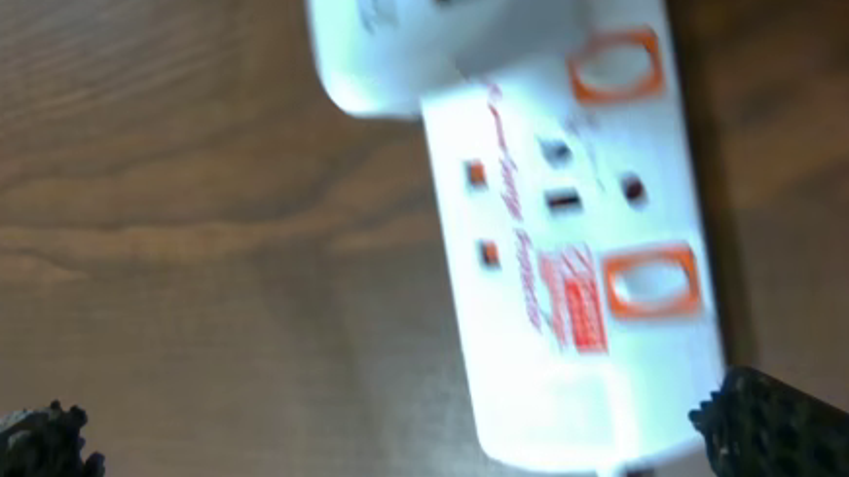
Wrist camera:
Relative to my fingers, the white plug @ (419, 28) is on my right.
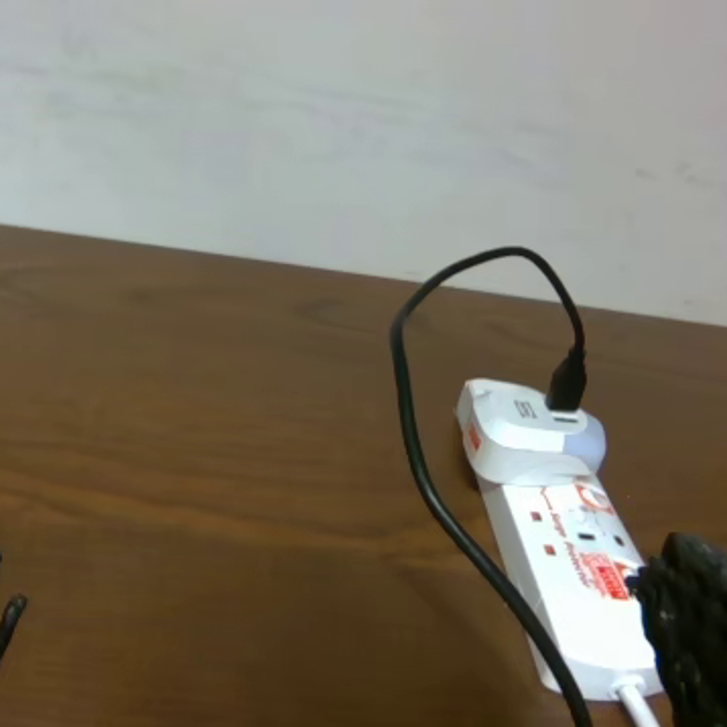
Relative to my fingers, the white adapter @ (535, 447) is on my right.
